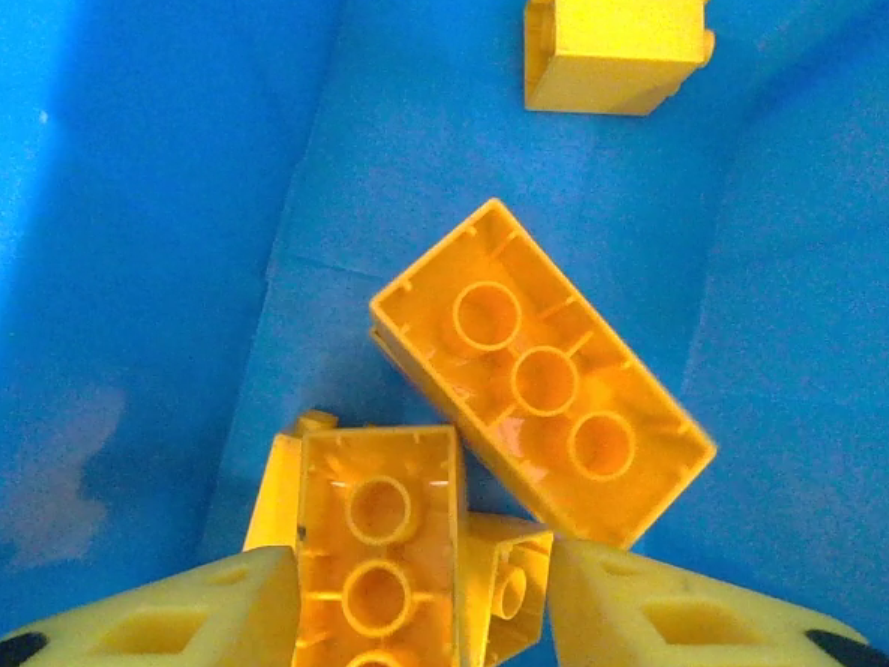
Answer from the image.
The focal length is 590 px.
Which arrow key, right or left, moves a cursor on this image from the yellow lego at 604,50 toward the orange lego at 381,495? left
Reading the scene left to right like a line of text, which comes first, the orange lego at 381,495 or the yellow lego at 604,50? the orange lego
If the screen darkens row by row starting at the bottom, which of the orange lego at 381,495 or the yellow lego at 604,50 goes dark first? the orange lego
